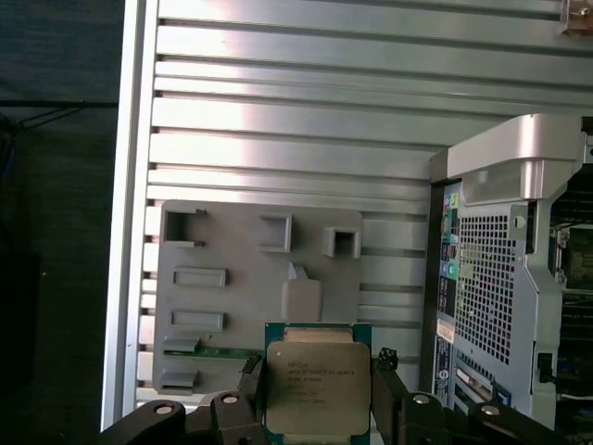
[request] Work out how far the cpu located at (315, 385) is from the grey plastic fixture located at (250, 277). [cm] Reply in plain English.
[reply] roughly 25.1 cm
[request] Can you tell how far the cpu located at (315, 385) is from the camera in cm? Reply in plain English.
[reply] About 15.2 cm.
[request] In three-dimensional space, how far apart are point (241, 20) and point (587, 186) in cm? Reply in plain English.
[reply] I'd say 41.8 cm.
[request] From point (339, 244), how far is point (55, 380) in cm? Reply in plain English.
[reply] 127.7 cm or so.
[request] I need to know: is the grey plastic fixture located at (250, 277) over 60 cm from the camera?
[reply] No
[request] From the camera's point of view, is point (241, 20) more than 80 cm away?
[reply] No
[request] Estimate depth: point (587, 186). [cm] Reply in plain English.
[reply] Approximately 39.2 cm.
